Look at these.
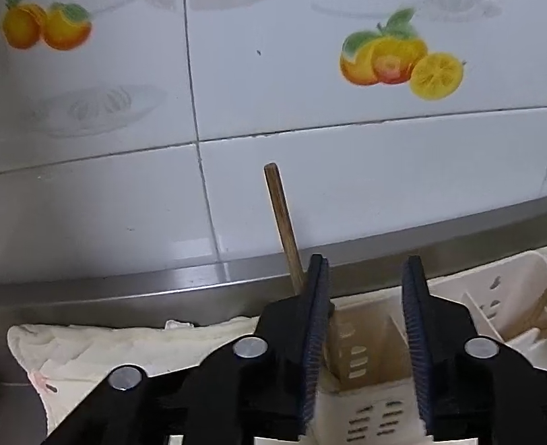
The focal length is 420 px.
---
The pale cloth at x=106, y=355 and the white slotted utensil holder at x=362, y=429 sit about 207 millimetres from each other.
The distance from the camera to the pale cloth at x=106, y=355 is 316 millimetres.
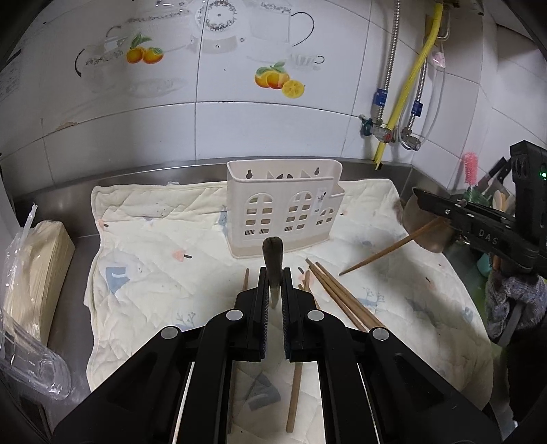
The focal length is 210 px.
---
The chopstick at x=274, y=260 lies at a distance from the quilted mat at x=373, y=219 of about 450 millimetres.
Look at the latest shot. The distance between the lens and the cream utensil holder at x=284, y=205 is 295 millimetres.
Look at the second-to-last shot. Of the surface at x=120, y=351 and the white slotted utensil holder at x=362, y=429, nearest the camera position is the white slotted utensil holder at x=362, y=429.
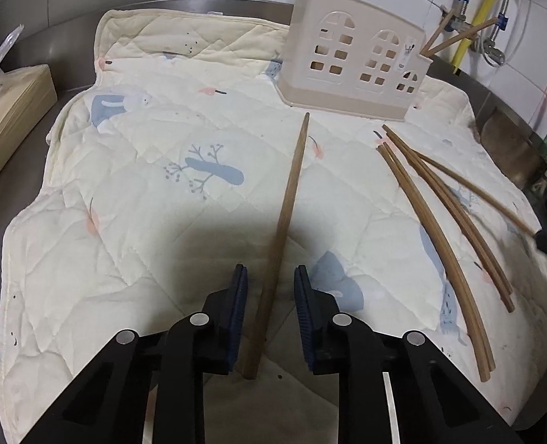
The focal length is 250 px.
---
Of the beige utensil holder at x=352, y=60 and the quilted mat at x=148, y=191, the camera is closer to the quilted mat.
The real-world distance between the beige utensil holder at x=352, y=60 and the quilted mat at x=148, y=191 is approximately 239 millimetres.
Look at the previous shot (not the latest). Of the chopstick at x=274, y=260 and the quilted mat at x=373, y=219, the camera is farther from the quilted mat.
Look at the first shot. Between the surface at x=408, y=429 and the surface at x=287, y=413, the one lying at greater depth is the surface at x=408, y=429.
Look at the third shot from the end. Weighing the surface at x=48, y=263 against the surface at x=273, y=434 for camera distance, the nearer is the surface at x=273, y=434.
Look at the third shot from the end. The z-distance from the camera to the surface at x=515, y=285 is 291 millimetres.
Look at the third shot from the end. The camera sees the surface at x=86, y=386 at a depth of 335 millimetres.
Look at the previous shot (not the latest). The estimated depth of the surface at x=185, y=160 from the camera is 349 millimetres.
